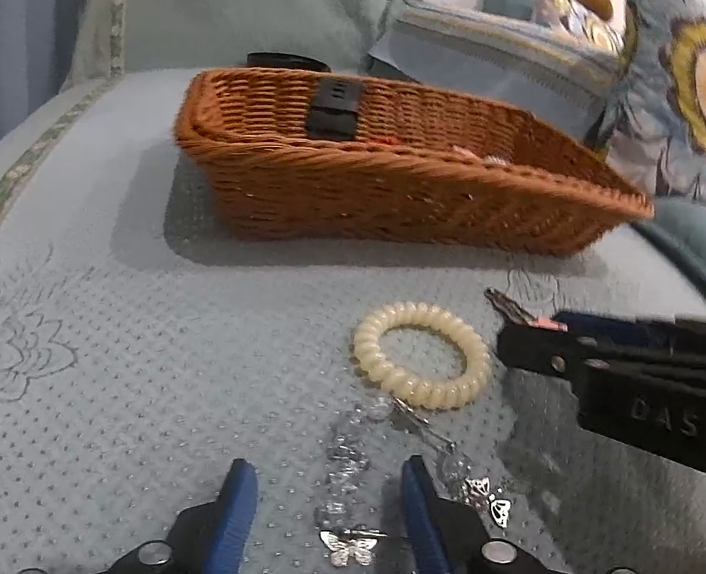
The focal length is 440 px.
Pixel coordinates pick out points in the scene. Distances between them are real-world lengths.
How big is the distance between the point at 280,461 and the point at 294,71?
297 millimetres

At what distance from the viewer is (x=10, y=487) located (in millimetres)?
94

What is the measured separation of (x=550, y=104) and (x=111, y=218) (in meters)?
0.592

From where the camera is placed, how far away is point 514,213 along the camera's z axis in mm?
233

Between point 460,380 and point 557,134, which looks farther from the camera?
point 557,134

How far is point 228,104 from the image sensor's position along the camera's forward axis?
0.299 metres

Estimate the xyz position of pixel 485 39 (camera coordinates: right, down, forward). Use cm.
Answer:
(25.0, -48.1, 70.6)

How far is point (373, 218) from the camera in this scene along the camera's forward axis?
0.734ft

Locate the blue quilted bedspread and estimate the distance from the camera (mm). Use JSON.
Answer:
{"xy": [64, 391], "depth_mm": 128}

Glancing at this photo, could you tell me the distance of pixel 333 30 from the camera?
989 mm

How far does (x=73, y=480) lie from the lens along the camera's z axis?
10.3cm

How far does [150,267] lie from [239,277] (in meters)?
0.045

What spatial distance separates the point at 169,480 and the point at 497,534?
0.338ft

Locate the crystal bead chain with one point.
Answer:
(343, 471)

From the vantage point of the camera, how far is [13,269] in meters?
0.181

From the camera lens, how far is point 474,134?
36.9cm

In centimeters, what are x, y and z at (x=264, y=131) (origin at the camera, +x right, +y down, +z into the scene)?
(-6.8, -12.6, 32.6)

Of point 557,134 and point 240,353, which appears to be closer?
point 240,353

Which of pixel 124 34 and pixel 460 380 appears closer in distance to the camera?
pixel 460 380
